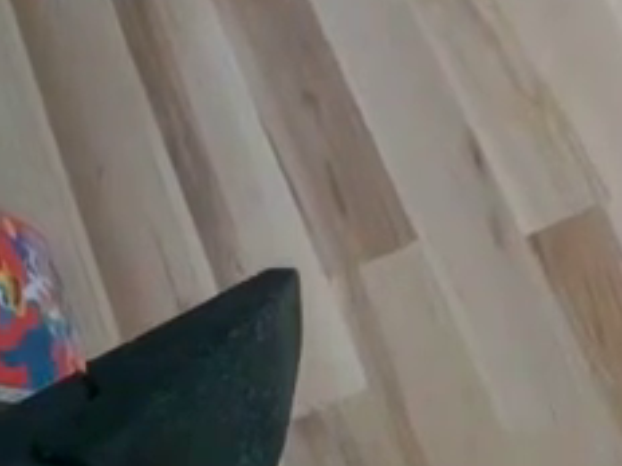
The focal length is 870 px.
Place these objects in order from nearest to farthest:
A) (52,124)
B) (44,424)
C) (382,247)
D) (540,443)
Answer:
1. (44,424)
2. (540,443)
3. (382,247)
4. (52,124)

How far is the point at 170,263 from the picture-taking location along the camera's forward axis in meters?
0.40

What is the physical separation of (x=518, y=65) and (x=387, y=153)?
0.08 meters

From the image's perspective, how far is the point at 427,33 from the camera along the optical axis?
415mm

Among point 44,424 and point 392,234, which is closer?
point 44,424

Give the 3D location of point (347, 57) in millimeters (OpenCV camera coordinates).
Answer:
(18, -85, 417)

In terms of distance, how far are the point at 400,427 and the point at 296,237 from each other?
94 millimetres

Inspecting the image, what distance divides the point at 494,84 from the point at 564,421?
15.7 cm

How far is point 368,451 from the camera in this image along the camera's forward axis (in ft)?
1.22

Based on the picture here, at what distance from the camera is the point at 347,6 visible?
0.42 meters

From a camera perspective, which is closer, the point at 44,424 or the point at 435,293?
the point at 44,424

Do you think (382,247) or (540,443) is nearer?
(540,443)

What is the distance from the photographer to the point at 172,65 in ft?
1.40

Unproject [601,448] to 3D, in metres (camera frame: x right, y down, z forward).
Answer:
(0.122, 0.091, 0.359)

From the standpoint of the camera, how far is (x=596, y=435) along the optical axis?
360 mm

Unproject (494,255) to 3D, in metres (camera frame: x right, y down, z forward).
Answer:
(0.083, 0.010, 0.385)

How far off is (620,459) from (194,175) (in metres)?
0.22

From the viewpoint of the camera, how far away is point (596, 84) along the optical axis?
15.68 inches

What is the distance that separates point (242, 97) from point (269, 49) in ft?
0.09

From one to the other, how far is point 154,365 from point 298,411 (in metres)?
0.31

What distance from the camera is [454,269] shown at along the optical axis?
1.264 feet

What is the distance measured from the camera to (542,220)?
38.5 centimetres

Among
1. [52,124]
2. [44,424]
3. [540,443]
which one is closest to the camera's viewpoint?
[44,424]
